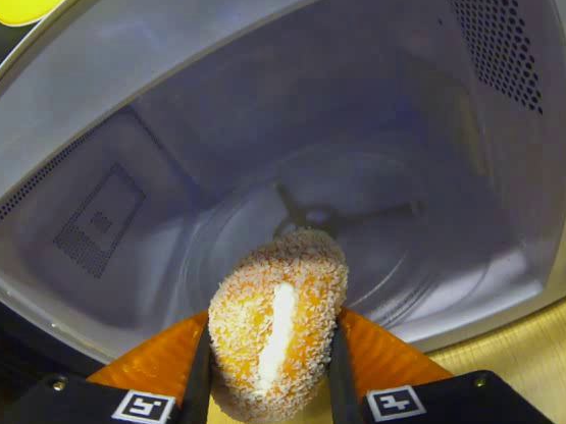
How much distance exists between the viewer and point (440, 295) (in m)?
0.17

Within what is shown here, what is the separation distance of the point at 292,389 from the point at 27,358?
0.17 m

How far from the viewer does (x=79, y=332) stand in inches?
6.94

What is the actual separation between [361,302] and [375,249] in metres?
0.05

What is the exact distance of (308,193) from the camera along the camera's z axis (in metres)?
0.30

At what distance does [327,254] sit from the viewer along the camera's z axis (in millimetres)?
141

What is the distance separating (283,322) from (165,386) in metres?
0.05

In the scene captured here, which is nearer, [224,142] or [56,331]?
[56,331]

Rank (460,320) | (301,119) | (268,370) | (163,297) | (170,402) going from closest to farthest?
(170,402)
(268,370)
(460,320)
(163,297)
(301,119)

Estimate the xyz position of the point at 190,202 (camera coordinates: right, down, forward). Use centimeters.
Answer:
(-10.4, -1.1, 35.5)

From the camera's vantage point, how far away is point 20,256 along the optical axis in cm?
15.5

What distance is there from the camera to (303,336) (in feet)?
0.36

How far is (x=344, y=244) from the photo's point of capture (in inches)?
9.13

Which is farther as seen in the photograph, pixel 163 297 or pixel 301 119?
pixel 301 119

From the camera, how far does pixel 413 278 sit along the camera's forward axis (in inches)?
7.21

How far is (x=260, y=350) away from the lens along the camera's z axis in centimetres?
10.8

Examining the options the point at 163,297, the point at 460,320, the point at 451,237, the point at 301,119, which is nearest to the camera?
the point at 460,320

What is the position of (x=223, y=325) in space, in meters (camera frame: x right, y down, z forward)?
(-0.022, 0.051, 0.118)

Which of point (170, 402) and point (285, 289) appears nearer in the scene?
point (170, 402)

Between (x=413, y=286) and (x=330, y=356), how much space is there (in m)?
0.09

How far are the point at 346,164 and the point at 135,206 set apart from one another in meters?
0.21

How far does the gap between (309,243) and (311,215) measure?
13.1 centimetres

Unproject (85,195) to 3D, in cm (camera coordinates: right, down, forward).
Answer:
(-17.1, -1.2, 24.6)
